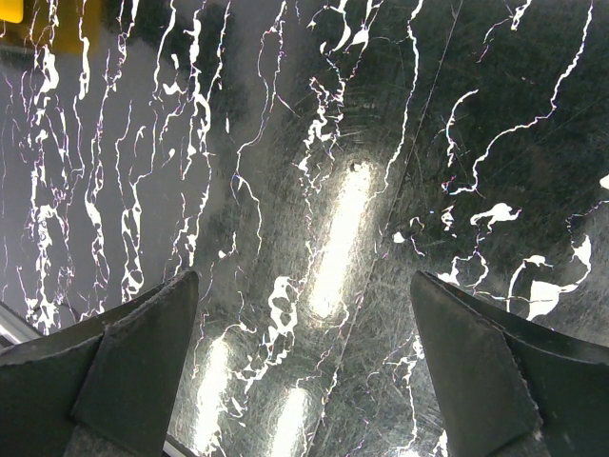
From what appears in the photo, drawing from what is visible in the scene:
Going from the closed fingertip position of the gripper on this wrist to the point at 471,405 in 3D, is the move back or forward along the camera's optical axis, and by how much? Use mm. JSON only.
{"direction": "back", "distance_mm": 52}

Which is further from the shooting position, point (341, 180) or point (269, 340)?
point (269, 340)

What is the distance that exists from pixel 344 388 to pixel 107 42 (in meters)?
0.333

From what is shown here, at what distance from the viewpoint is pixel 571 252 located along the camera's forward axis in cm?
18.1

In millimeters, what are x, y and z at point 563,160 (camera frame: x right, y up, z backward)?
(122, 35, -177)

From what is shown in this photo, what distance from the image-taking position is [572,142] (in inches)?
6.85

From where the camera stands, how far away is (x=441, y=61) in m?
0.195

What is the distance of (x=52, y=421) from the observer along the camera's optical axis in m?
0.065

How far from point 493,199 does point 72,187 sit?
0.367 meters

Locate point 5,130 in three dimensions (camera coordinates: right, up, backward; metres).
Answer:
(-0.330, 0.111, -0.402)

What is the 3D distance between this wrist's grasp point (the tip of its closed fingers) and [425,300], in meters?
0.047

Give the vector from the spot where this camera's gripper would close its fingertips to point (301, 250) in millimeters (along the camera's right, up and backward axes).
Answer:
(-3, 7, -103)

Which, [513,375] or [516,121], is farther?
[516,121]

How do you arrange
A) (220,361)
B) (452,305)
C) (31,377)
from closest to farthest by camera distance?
(31,377), (452,305), (220,361)

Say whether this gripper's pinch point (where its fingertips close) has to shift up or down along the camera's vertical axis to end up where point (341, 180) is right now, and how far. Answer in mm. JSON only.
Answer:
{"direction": "up", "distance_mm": 52}

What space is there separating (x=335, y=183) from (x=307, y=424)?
0.578ft

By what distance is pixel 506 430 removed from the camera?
0.080m

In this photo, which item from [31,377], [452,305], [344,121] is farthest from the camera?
[344,121]

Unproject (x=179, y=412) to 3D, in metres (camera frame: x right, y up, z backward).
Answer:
(-0.118, -0.164, -0.338)

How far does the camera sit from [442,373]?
118mm

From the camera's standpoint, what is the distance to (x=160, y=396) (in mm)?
111

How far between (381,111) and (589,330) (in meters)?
0.156

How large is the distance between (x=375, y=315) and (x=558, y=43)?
170 mm

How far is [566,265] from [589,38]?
105 mm

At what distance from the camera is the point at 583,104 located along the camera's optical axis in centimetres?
17.0

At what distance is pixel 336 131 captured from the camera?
22.8 cm
